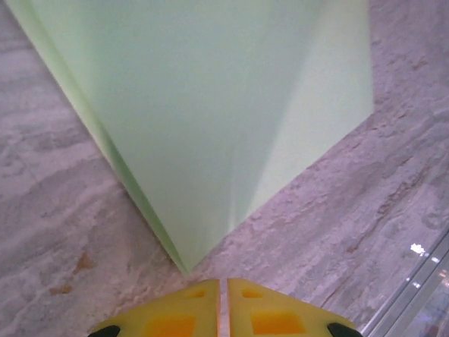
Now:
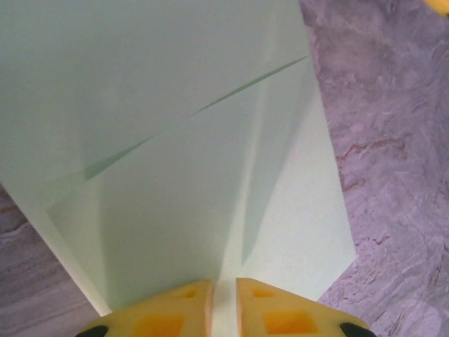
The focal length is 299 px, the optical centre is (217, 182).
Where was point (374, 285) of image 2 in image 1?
[404, 121]
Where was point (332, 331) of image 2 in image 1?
on the gripper
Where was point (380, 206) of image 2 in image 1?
[422, 15]
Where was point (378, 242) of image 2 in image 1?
[413, 66]
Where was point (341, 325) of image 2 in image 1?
on the gripper
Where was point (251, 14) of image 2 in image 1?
out of view
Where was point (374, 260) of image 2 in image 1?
[407, 89]
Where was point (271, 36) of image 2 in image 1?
out of view
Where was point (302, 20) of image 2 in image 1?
out of view
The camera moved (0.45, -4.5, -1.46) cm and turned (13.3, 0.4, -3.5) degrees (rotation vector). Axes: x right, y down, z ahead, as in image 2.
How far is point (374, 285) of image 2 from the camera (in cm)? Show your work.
Same point in image 1: (404, 121)
Lens distortion: small
Corrected for the turn = (404, 121) rotated by (-13.3, -0.4, 3.5) degrees = (399, 202)
Shift in y = 202 - 285 = -83 px
Pixels from centre = 202 - 182 = 20 px
Depth = (focal length · move down - pixels from centre · move ahead) / shift = (299 · (-4.5) - 20 · (-1.46)) / (-83) = (-1345.5 - (-29.2)) / (-83) = -1316.3 / (-83) = 15.9 cm
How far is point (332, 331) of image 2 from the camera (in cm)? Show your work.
Same point in image 1: it moves with the camera, so can't triangulate
Depth ≈ 6.0 cm
